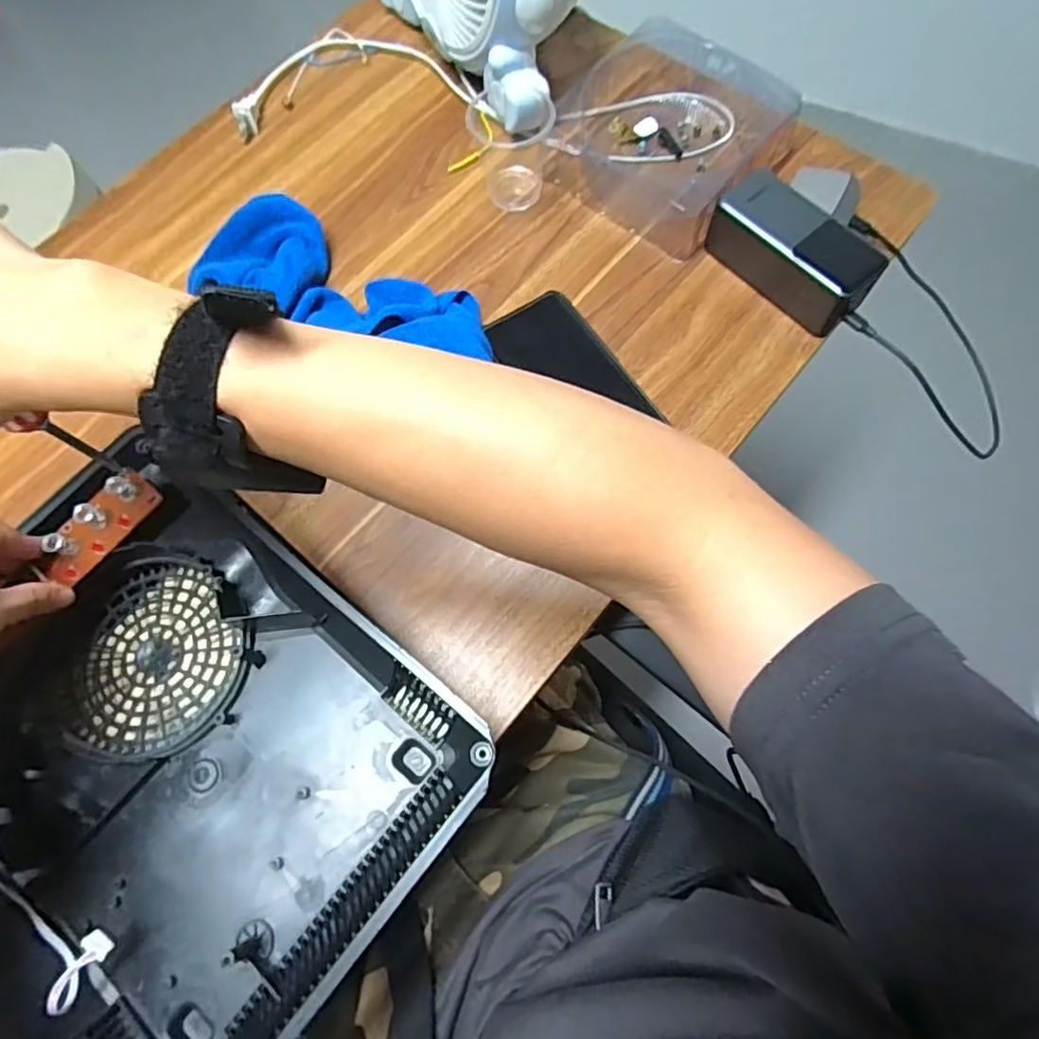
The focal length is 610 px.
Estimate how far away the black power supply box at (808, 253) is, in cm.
49.2
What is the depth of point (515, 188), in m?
0.546
